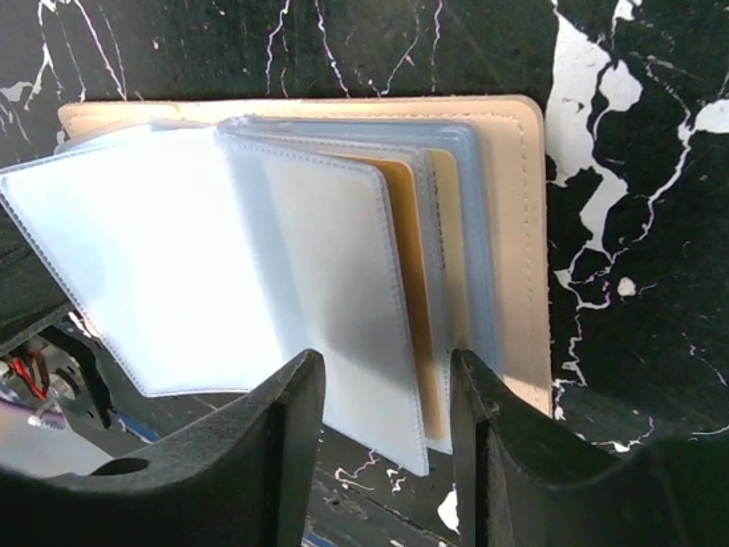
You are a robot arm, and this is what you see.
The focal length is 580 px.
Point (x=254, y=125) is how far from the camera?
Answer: I'd say 14.8 centimeters.
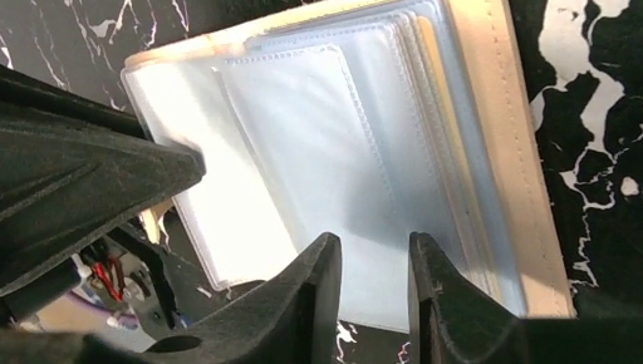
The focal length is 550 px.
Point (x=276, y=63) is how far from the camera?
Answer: I'd say 15.9 centimeters.
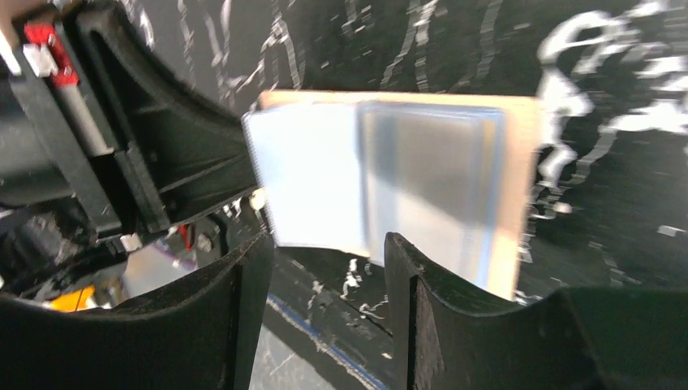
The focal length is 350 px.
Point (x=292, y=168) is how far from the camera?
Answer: I'd say 20.0 centimeters.
